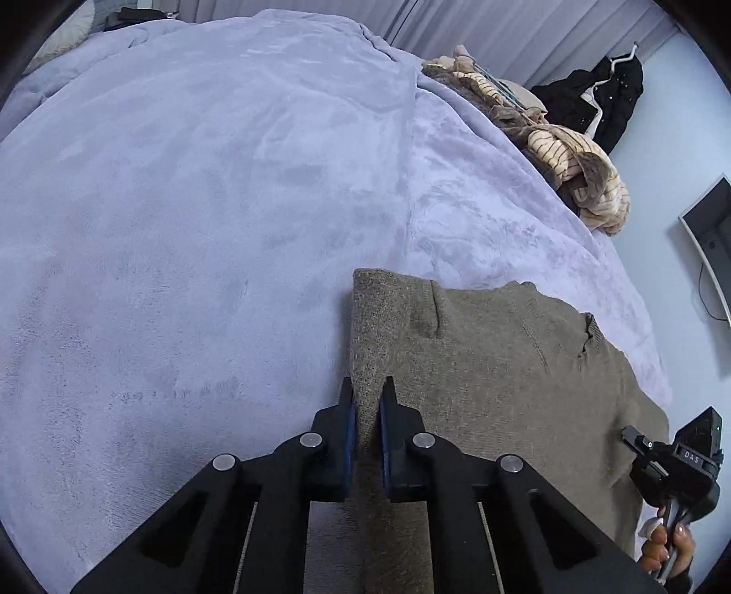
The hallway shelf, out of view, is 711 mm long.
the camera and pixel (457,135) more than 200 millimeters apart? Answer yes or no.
Yes
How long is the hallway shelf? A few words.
711 mm long
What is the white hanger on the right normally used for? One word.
Hanging
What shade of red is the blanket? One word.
Lilac
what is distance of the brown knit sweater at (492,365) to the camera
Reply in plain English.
From the lens, the brown knit sweater at (492,365) is about 165 millimeters away.
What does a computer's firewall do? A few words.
Filters network traffic
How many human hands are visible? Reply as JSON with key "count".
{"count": 1}
